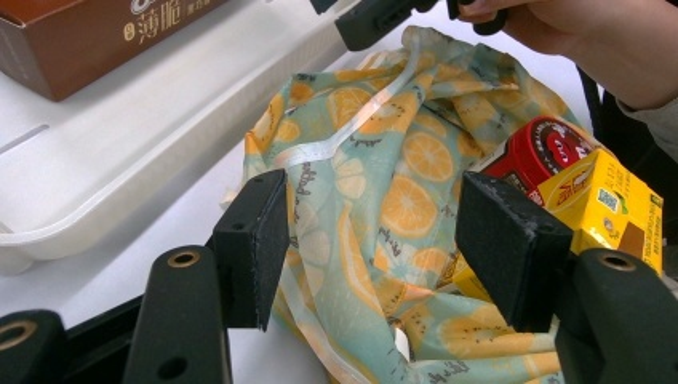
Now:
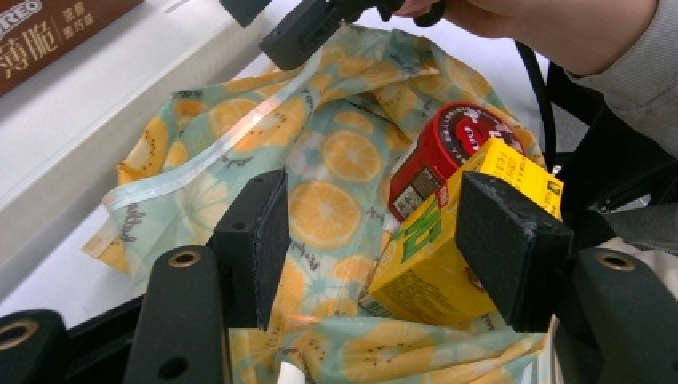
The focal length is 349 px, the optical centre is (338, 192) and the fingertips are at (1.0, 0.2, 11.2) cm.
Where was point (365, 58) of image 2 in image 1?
[453, 66]
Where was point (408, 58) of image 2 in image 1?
[487, 72]
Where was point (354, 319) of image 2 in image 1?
[461, 298]
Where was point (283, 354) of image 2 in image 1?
[390, 323]
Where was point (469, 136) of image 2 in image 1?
[559, 149]
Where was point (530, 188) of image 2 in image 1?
[636, 198]
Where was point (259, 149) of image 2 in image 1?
[386, 133]
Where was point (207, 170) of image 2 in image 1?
[340, 146]
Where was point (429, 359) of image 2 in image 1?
[530, 342]
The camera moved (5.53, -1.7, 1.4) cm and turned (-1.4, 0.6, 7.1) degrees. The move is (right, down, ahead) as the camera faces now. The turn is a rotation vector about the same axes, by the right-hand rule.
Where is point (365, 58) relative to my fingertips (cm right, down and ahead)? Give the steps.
Same point in image 1: (453, 66)
Lens distortion: small
With the camera's turn undone = (453, 66) rotated by (1.4, -0.6, -7.1) degrees = (433, 44)
Shift in x = 433 - 365 = 68 px
Pixels from centre = 433 - 338 = 95 px
Depth = (focal length * move right - pixels from centre * move ahead) / shift = (349 * 5.53 - 95 * 1.4) / 68 = (1929.97 - 133) / 68 = 1796.97 / 68 = 26.4 cm
Right of the camera = (x - centre x) * depth / focal length = (365 - 338) * 26.4 / 349 = 2.0 cm
Down from the camera = (y - centre y) * depth / focal length = (58 - 192) * 26.4 / 349 = -10.1 cm
From the fingertips = (right, down, depth) - fingertips = (2.0, -10.1, 26.4) - (1.0, 0.2, 11.2) = (1.0, -10.3, 15.2) cm
If I closed now, would that point be between the fingertips? no
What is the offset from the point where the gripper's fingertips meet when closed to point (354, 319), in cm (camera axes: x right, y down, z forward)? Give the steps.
Same point in image 1: (461, 298)
Lens distortion: small
With the camera's turn undone = (461, 298) rotated by (1.4, -0.6, -7.1) degrees = (468, 273)
Shift in x = 468 - 354 = 114 px
Pixels from centre = 468 - 338 = 130 px
Depth = (focal length * move right - pixels from centre * move ahead) / shift = (349 * 5.53 - 130 * 1.4) / 114 = (1929.97 - 182) / 114 = 1747.97 / 114 = 15.3 cm
Right of the camera = (x - centre x) * depth / focal length = (354 - 338) * 15.3 / 349 = 0.7 cm
Down from the camera = (y - centre y) * depth / focal length = (319 - 192) * 15.3 / 349 = 5.6 cm
From the fingertips = (right, down, depth) - fingertips = (0.7, 5.6, 15.3) - (1.0, 0.2, 11.2) = (-0.3, 5.4, 4.1) cm
If I closed now, would that point be between the fingertips? no
